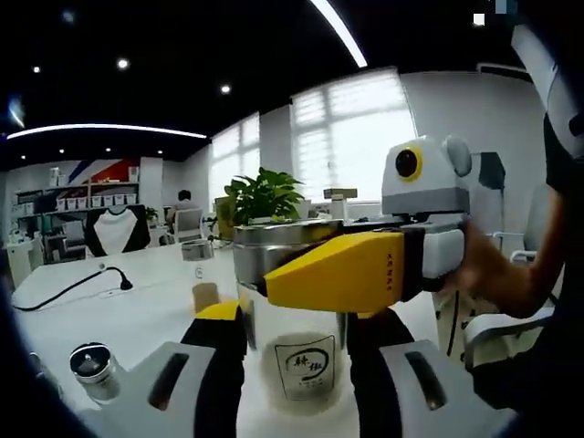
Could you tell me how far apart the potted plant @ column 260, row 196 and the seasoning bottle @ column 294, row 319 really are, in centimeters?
78.3 cm

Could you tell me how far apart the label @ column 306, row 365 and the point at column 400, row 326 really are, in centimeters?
4.9 cm

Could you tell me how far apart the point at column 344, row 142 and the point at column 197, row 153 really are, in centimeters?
381.2 cm

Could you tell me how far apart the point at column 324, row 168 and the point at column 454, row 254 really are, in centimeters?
249.9 cm

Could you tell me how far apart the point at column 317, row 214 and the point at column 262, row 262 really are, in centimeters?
161.9 cm

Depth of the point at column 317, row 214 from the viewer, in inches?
66.1 in

